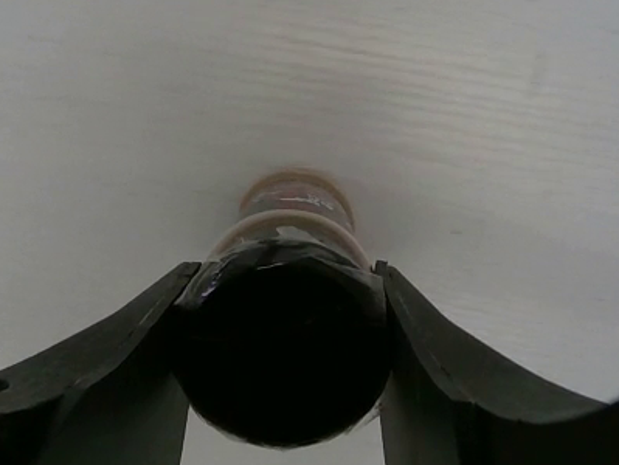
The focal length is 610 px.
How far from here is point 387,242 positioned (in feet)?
0.709

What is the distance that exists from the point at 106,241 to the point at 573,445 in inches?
7.85

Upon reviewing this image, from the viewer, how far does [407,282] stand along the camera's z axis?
13.1 centimetres

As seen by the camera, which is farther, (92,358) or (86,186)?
(86,186)

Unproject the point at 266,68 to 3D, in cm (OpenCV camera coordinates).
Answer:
(-1.5, -5.6, 20.7)

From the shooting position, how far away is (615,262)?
0.214m

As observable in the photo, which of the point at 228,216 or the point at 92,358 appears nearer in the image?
the point at 92,358

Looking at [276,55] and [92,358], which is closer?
[92,358]

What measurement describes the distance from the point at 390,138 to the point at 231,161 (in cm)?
5.6

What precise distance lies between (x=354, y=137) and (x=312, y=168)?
0.018 metres

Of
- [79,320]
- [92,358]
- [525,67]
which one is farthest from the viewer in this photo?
[79,320]

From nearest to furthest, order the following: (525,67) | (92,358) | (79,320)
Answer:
1. (92,358)
2. (525,67)
3. (79,320)

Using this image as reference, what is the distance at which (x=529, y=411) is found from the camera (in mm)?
65

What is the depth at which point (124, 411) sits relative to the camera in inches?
3.44

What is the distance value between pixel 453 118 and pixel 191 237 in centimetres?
10.1

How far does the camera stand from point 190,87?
8.23 inches

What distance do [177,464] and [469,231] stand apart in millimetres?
132

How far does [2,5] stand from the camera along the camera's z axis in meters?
0.206

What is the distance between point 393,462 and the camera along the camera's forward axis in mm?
116

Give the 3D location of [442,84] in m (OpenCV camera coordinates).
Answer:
(0.046, -0.051, 0.205)

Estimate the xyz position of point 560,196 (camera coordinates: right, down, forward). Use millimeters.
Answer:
(88, -13, 210)

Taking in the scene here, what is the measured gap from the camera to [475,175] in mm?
210

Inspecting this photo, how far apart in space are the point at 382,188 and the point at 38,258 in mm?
128
